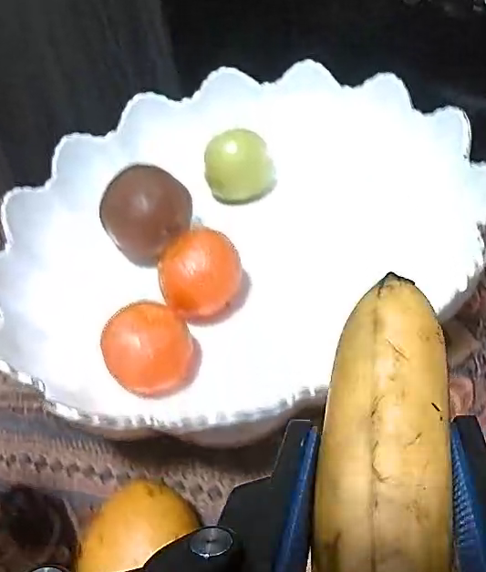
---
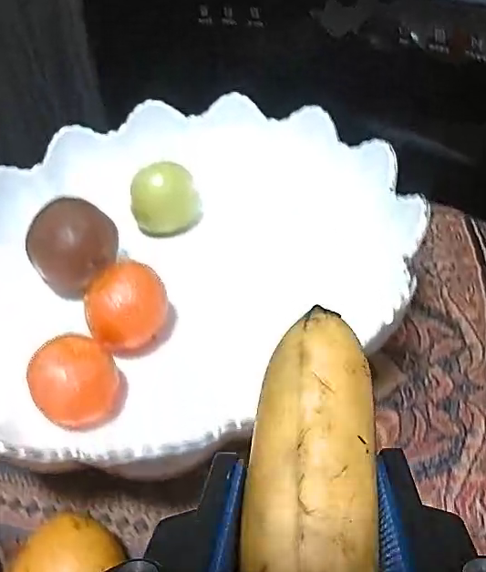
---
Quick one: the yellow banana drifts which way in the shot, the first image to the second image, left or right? left
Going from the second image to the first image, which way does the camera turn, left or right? left
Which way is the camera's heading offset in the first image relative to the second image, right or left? left
